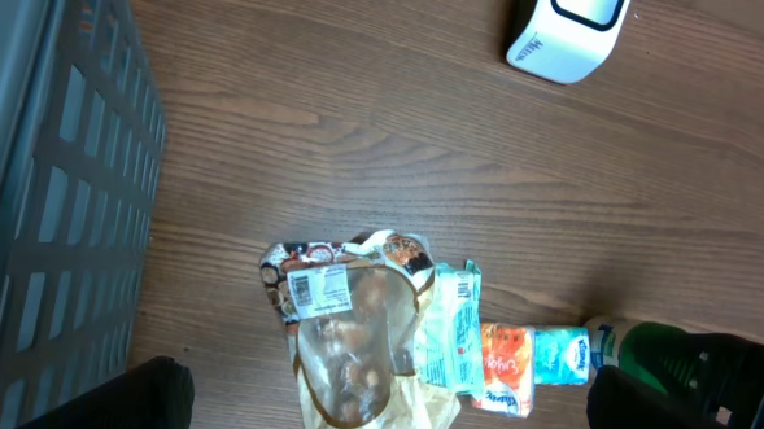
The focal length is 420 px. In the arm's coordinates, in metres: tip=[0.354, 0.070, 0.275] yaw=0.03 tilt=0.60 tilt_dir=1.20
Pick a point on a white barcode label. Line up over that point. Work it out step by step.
White barcode label: at (321, 293)
Spot straight below the gripper: (303, 304)
Offset right in the picture ≈ 0.013 m
Offset up in the picture ≈ 0.009 m
Picture right, in the arm's axes = (cos(yaw), sin(yaw)) = (cos(0.03), sin(0.03)) = (1.000, 0.030)
Picture up, in the arm's axes = (-sin(yaw), cos(yaw)) = (-0.030, 1.000)
Move = offset right × picture right + offset up × picture up = 0.013 × (1.000, 0.030) + 0.009 × (-0.030, 1.000) = (0.013, 0.009) m
Target = tip + move = (0.354, 0.070) + (0.013, 0.009) = (0.367, 0.079) m
Length of the move = √(0.013² + 0.009²) = 0.016 m
Already lined up (within 0.02 m)? 0.016 < 0.02, so yes
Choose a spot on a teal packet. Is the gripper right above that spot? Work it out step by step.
Teal packet: at (562, 342)
Spot straight below the gripper: (303, 304)
Offset right in the picture ≈ 0.244 m
Offset up in the picture ≈ -0.038 m
Picture right, in the arm's axes = (cos(yaw), sin(yaw)) = (cos(0.03), sin(0.03)) = (1.000, 0.030)
Picture up, in the arm's axes = (-sin(yaw), cos(yaw)) = (-0.030, 1.000)
Move = offset right × picture right + offset up × picture up = 0.244 × (1.000, 0.030) + (-0.038) × (-0.030, 1.000) = (0.245, -0.031) m
Target = tip + move = (0.354, 0.070) + (0.245, -0.031) = (0.599, 0.039) m
Length of the move = √(0.245² + (-0.031)²) = 0.247 m
Lined up (within 0.02 m)? 0.247 ≥ 0.02, so no
